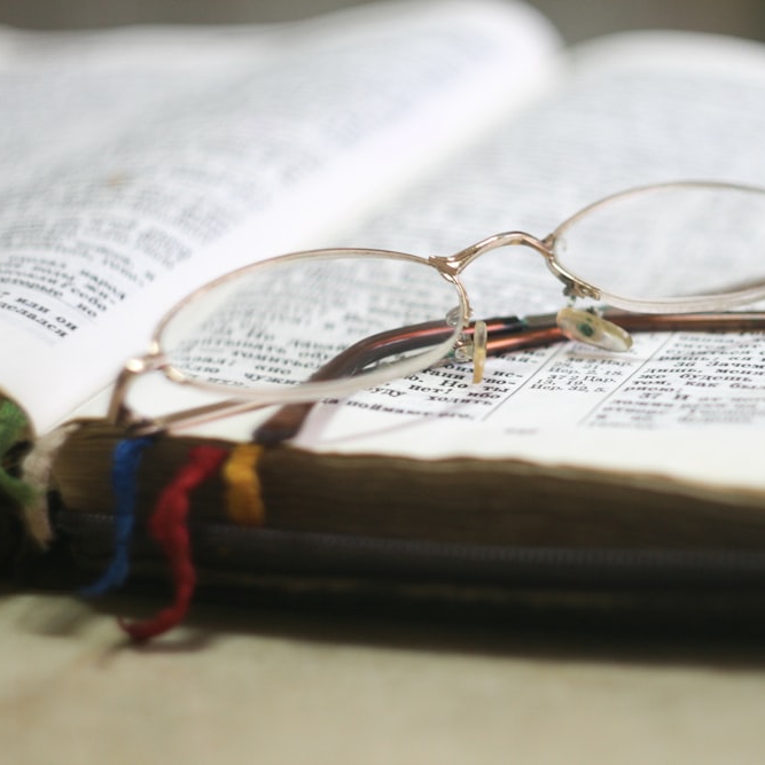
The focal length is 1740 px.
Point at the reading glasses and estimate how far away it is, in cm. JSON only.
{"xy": [436, 325], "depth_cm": 28.7}
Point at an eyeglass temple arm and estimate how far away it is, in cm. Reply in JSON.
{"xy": [547, 335], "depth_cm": 29.1}
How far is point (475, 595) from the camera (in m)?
0.248
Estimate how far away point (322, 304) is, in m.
0.305
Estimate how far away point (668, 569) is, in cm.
23.8
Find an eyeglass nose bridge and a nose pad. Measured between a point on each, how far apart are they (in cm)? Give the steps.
Eyeglass nose bridge: at (516, 241), depth: about 30.2 cm
Nose pad: at (592, 329), depth: about 28.5 cm
Difference across the image: about 2.0 cm
Depth difference = 30.2 - 28.5 = 1.7 cm
Distance = sqrt(difference across the image^2 + depth difference^2) = sqrt(2.0^2 + 1.7^2) = 2.6 cm
